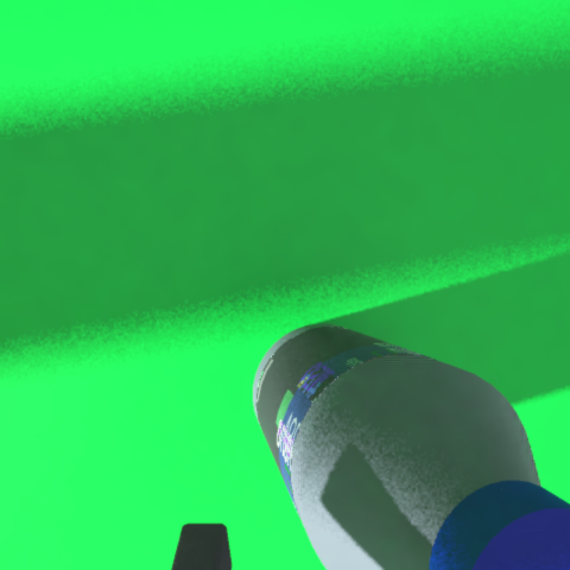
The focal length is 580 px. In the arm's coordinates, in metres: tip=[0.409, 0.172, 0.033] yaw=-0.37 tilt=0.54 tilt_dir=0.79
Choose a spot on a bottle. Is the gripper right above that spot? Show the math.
Bottle: pixel (411, 462)
Spot straight below the gripper: (371, 464)
Offset right in the picture ≈ -0.004 m
Offset up in the picture ≈ 0.012 m
Picture right, in the arm's axes = (cos(yaw), sin(yaw)) = (cos(-0.37), sin(-0.37)) = (0.932, -0.362)
Picture up, in the arm's axes = (-sin(yaw), cos(yaw)) = (0.362, 0.932)
Move = offset right * picture right + offset up * picture up = -0.004 * (0.932, -0.362) + 0.012 * (0.362, 0.932) = (0.001, 0.013) m
Target = tip + move = (0.409, 0.172) + (0.001, 0.013) = (0.410, 0.185) m
Distance to move = sqrt(0.001^2 + 0.013^2) = 0.013 m
Lined up (within 0.02 m)? 0.013 < 0.02, so yes
